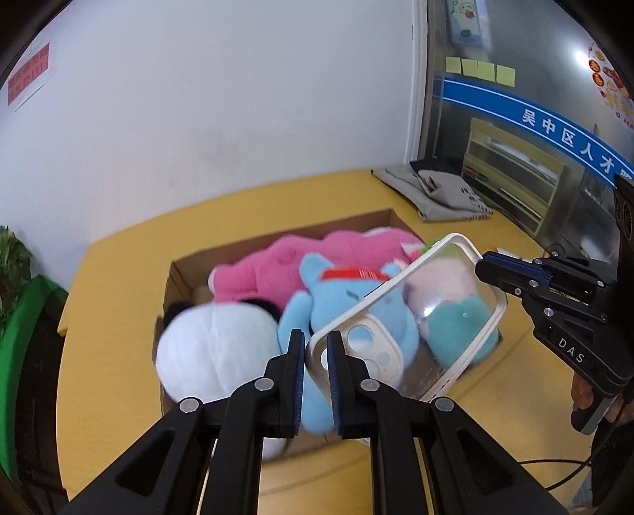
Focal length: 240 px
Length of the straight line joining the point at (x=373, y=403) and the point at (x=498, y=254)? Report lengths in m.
0.148m or so.
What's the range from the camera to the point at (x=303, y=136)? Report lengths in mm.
The depth is 724mm.
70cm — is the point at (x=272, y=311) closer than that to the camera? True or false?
True.
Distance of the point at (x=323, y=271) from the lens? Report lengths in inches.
11.0in or so.
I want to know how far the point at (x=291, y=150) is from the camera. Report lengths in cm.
The point at (x=291, y=150) sits about 74.0cm away.
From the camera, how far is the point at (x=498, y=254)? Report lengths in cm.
Estimated at 14.2cm.
